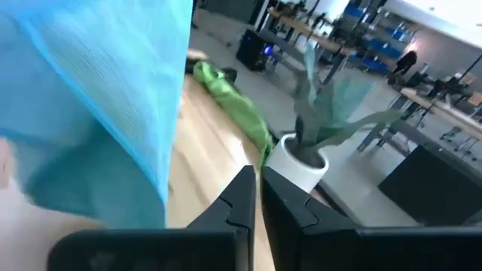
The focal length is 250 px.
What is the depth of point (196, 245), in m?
0.03
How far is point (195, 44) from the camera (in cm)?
371.2
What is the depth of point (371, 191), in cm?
233.9
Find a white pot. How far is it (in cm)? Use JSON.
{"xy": [303, 175], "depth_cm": 40.8}
